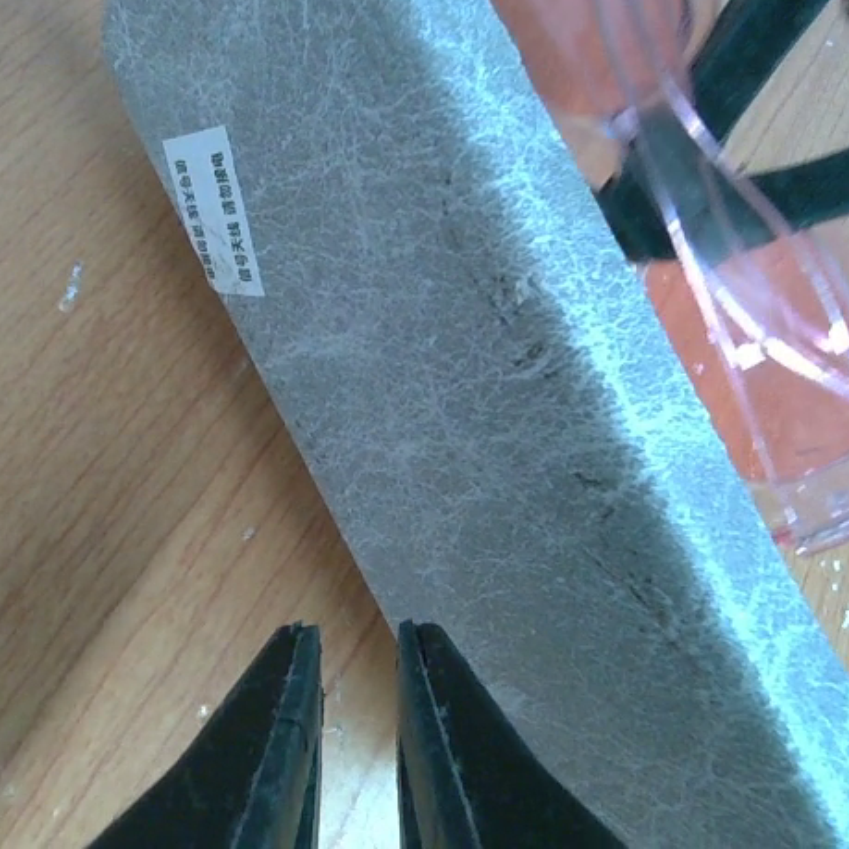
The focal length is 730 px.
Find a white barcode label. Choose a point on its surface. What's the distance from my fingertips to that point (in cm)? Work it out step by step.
Where the fingertips would meet: at (359, 672), depth ≈ 9.5 cm
White barcode label: at (200, 163), depth ≈ 11.0 cm
Forward = object depth - fingertip depth = 11.0 - 9.5 = 1.5 cm
Right of the fingertips ≈ -2.4 cm
Down from the fingertips ≈ -7.2 cm
Straight-line distance = sqrt(forward^2 + right^2 + down^2) = sqrt(1.5^2 + (-2.4)^2 + (-7.2)^2) = 7.7 cm
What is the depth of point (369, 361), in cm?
10.1
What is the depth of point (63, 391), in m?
0.132
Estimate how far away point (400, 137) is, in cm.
8.0
